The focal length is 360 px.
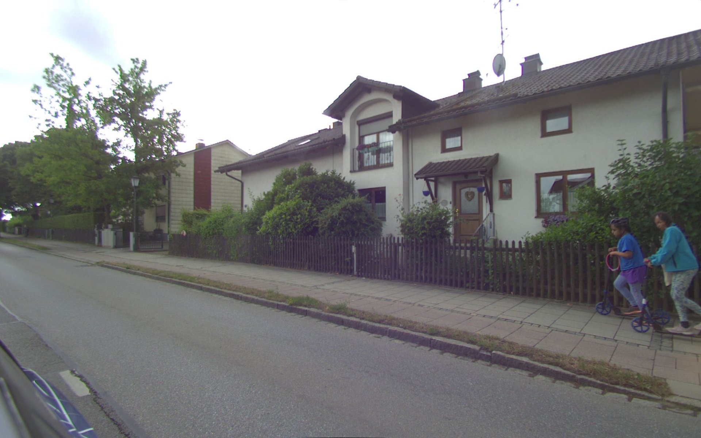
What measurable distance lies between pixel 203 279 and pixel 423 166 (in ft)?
27.1

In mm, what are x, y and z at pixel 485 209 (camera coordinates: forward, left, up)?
(11616, -4465, 263)

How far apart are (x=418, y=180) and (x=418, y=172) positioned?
303mm

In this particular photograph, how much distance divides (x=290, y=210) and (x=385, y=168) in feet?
14.2

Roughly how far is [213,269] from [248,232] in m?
2.14

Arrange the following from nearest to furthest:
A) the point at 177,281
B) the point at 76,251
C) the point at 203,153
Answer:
the point at 177,281 → the point at 76,251 → the point at 203,153

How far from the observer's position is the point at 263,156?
790 inches

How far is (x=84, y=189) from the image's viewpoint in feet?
74.0

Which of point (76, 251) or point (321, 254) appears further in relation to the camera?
point (76, 251)

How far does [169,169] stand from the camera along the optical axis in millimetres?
28804

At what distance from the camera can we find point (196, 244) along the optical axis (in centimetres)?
1551

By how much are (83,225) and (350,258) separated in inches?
1082

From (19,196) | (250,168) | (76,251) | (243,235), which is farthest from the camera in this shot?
(19,196)

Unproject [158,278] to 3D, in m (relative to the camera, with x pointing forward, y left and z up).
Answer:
(10.05, 5.14, -1.64)

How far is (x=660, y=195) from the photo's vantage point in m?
5.51

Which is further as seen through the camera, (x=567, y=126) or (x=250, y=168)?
(x=250, y=168)

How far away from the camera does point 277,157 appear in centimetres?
1729

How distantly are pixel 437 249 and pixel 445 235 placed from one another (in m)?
0.35

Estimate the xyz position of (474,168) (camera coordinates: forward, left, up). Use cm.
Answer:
(1085, -386, 142)

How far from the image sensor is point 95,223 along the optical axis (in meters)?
26.3

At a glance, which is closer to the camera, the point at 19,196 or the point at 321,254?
the point at 321,254

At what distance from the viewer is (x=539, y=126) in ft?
34.7

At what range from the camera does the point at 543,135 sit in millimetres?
10581
